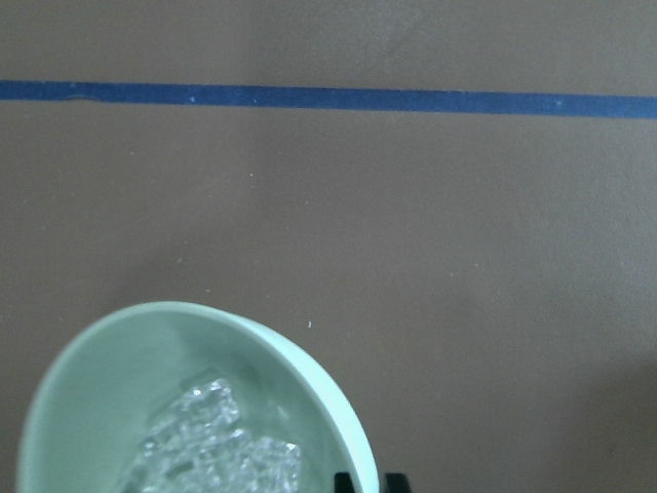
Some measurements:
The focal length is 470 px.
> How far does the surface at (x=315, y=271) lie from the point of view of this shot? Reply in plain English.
In camera coordinates, the surface at (x=315, y=271) has a depth of 217 millimetres.
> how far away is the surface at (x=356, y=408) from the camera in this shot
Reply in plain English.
The depth at the surface at (x=356, y=408) is 211 millimetres.
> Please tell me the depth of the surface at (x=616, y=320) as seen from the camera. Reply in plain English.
The photo places the surface at (x=616, y=320) at a depth of 207 millimetres.
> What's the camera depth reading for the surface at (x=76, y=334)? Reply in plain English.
The camera is separated from the surface at (x=76, y=334) by 223 millimetres.
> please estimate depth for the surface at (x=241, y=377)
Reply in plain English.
Seen from the camera, the surface at (x=241, y=377) lies at a depth of 204 millimetres.
